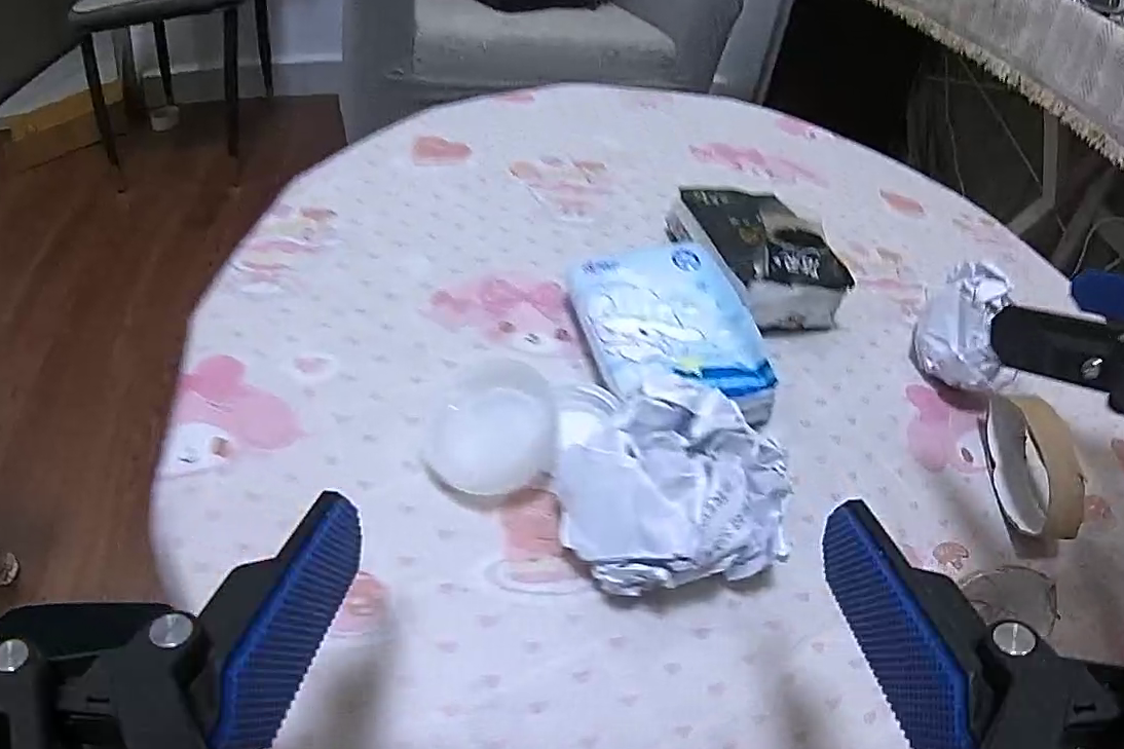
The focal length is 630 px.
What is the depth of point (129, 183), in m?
1.120
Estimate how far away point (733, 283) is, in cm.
23.0
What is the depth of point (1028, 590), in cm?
14.4
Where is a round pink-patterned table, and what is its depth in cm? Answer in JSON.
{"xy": [594, 728], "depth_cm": 12.6}
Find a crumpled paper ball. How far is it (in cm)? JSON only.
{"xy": [676, 497], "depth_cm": 14.2}
